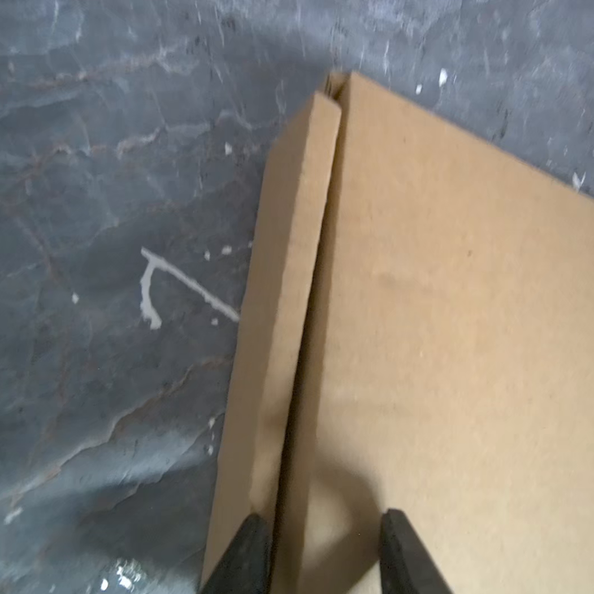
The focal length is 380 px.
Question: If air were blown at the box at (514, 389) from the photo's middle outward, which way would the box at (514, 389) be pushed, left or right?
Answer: right

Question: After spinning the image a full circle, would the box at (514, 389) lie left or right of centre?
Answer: right

